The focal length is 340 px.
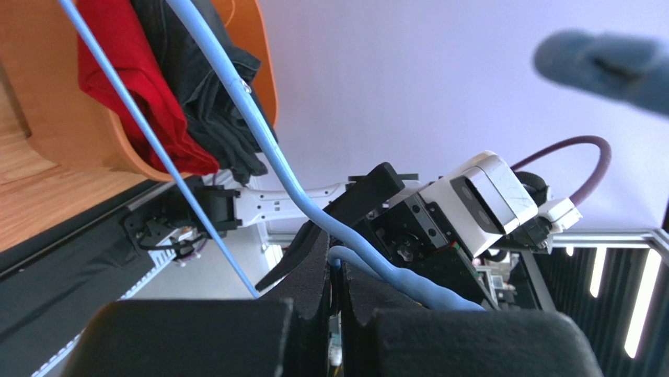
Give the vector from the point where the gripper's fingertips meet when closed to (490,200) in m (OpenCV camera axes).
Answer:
(0.089, -0.014, 0.049)

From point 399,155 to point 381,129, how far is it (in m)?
0.074

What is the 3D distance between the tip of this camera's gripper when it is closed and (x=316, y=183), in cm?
71.1

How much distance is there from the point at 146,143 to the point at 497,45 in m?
0.618

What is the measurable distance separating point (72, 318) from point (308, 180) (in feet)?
1.754

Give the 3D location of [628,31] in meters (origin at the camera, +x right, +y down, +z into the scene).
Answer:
(0.501, -0.278, 0.582)

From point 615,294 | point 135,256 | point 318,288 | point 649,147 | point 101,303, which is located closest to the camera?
point 318,288

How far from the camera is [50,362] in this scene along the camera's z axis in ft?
1.378

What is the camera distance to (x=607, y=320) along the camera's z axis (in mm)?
3342

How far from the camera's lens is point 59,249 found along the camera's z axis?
0.435m

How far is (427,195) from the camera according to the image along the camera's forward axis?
0.241 meters

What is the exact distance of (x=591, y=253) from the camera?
3.662 m

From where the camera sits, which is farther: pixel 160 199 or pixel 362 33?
pixel 362 33

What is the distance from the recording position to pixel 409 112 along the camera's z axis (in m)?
0.725

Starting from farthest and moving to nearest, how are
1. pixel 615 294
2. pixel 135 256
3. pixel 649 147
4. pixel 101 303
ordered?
1. pixel 615 294
2. pixel 649 147
3. pixel 135 256
4. pixel 101 303

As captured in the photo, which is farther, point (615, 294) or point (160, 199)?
point (615, 294)

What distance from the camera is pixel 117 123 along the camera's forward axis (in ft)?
1.097

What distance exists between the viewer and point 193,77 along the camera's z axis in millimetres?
295

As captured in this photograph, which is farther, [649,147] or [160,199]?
[649,147]

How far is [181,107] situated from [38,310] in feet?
1.059

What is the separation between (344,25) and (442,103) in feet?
0.837

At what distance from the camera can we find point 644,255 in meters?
2.743

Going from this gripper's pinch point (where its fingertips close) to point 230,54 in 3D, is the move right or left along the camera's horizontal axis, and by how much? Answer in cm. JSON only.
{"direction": "left", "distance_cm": 9.4}

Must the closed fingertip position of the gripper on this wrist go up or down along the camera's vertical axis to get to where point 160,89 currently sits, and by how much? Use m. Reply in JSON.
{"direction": "up", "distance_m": 0.108}

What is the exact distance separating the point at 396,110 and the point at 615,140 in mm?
431

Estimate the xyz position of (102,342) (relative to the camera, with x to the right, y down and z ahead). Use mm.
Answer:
(-22, 14, 31)

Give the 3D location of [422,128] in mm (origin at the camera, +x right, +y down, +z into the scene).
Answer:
(179, -138, 734)
